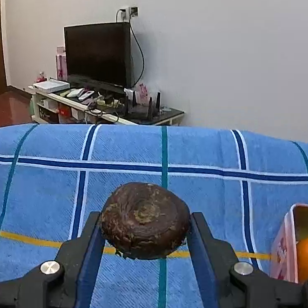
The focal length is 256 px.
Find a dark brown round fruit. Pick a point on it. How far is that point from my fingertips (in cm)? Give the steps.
Where the fingertips would meet: at (146, 223), depth ~ 12.9 cm
Dark brown round fruit: at (144, 220), depth ~ 10.6 cm
Forward = object depth - fingertip depth = 10.6 - 12.9 = -2.3 cm
Right of the fingertips ~ -0.1 cm
Down from the fingertips ~ -0.8 cm
Total distance = sqrt(forward**2 + right**2 + down**2) = sqrt((-2.3)**2 + (-0.1)**2 + (-0.8)**2) = 2.4 cm
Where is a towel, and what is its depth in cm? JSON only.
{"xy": [224, 182], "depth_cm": 23.3}
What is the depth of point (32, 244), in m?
0.202
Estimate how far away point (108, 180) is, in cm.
23.7
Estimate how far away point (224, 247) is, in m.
0.085
